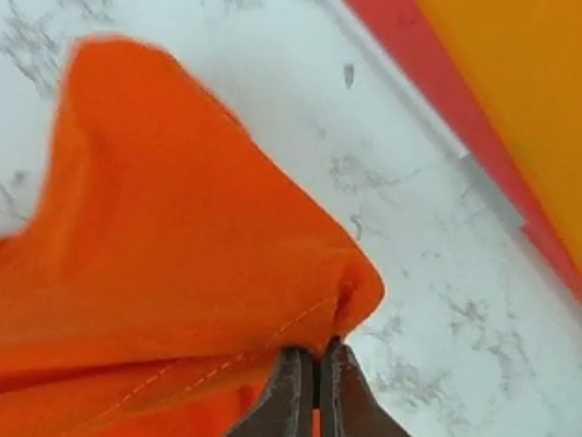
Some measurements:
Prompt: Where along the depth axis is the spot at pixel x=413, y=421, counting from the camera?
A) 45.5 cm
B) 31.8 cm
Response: B

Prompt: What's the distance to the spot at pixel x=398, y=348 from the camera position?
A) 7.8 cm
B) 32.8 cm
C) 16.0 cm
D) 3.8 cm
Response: B

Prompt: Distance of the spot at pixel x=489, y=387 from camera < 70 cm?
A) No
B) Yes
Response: B

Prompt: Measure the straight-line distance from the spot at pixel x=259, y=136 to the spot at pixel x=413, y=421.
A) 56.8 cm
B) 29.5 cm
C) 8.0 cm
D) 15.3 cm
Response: D

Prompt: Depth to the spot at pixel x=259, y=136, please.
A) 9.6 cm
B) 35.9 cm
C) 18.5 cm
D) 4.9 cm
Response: B

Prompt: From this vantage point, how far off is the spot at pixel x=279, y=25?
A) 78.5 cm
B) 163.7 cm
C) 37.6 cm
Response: C

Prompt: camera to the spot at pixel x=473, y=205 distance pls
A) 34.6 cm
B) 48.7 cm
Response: A

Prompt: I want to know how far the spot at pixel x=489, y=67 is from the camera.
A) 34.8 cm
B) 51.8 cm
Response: A

